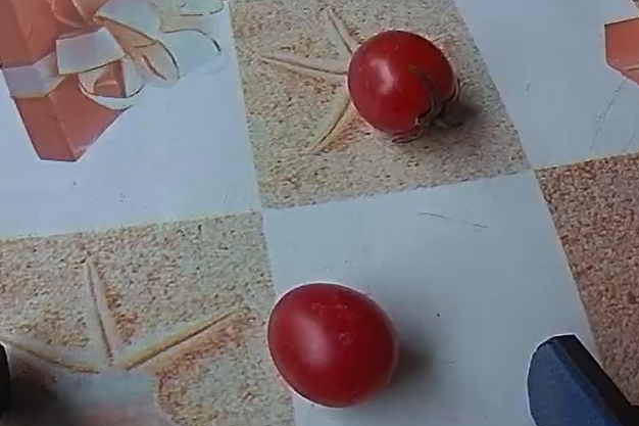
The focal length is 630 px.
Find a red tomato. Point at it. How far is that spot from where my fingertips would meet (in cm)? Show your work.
Where the fingertips would meet: pixel (266, 322), depth ≈ 13.1 cm
Red tomato: pixel (332, 342), depth ≈ 9.9 cm
Ahead = object depth − fingertip depth = 9.9 − 13.1 = -3.2 cm
Right of the fingertips ≈ 1.1 cm
Down from the fingertips ≈ -0.5 cm
Straight-line distance = √(ahead² + right² + down²) = √((-3.2)² + 1.1² + (-0.5)²) = 3.4 cm
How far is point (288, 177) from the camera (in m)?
0.137
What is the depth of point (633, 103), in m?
0.149
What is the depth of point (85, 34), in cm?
16.2
